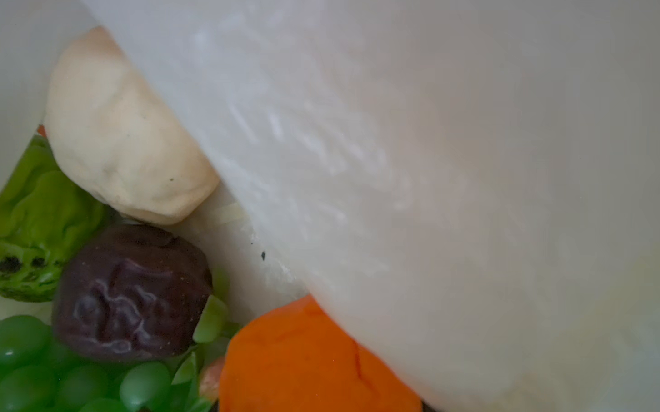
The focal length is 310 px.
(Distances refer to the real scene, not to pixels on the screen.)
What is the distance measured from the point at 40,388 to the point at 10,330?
28mm

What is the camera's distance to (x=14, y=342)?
0.118 m

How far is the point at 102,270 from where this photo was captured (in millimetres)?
109

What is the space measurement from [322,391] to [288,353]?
0.038 feet

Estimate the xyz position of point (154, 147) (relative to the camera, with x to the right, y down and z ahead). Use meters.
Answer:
(-0.064, -0.019, 0.110)

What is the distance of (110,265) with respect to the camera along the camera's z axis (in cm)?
11.0

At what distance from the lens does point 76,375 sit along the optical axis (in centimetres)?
12.1

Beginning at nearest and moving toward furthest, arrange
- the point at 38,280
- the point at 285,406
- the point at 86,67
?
the point at 285,406
the point at 86,67
the point at 38,280

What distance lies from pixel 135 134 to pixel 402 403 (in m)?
0.115

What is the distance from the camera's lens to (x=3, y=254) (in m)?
0.119

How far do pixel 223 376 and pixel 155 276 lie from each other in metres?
0.060

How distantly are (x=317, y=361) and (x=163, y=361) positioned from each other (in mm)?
86

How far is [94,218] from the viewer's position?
0.141 metres

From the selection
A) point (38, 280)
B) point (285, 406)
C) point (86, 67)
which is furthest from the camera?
point (38, 280)

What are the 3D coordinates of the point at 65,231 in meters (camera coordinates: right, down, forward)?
(-0.115, 0.011, 0.130)

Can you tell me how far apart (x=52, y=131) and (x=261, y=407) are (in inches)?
4.57

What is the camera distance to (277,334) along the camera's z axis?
0.256ft

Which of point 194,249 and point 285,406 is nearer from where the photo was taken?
point 285,406

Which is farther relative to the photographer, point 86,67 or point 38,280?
point 38,280

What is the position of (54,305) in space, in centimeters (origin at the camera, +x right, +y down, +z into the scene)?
(-10.5, 3.5, 11.2)

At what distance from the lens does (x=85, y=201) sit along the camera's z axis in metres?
0.138

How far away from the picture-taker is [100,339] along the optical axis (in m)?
0.107

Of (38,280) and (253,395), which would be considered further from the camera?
(38,280)
